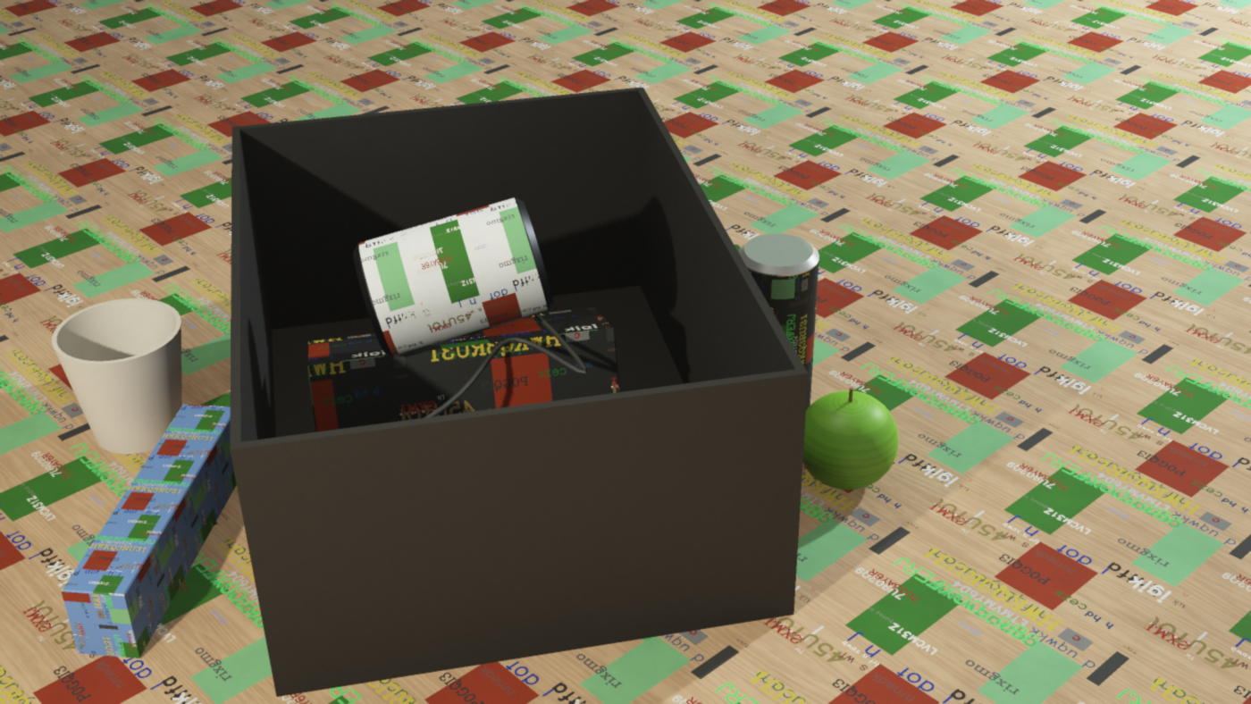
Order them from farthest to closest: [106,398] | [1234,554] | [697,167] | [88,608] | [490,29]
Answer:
[490,29] > [697,167] > [106,398] > [1234,554] > [88,608]

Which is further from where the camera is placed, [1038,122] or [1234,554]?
[1038,122]

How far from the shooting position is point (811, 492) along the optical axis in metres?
1.006

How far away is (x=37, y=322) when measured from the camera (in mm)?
1202

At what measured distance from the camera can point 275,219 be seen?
113.5cm

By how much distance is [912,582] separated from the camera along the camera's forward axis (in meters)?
0.930

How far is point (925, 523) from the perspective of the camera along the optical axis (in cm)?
97.7

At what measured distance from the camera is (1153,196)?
135.6cm

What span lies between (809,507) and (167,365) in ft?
1.429

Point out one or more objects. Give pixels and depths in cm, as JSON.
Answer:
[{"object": "box", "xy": [152, 536], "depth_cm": 90.1}]

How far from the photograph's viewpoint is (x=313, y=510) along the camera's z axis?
79.6cm

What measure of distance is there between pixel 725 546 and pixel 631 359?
0.295 metres

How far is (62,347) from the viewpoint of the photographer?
40.76 inches

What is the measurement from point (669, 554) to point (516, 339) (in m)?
0.194

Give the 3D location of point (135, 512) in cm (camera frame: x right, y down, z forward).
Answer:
(-29.3, 9.6, 92.0)

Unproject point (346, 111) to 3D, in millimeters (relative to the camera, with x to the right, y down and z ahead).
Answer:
(-279, -241, 1540)

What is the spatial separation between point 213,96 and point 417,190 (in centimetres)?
52.7
